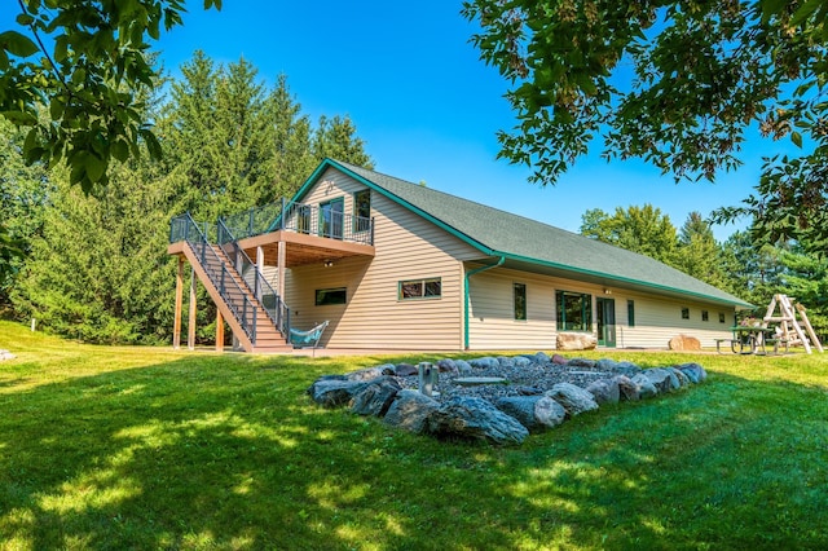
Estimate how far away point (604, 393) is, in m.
5.82
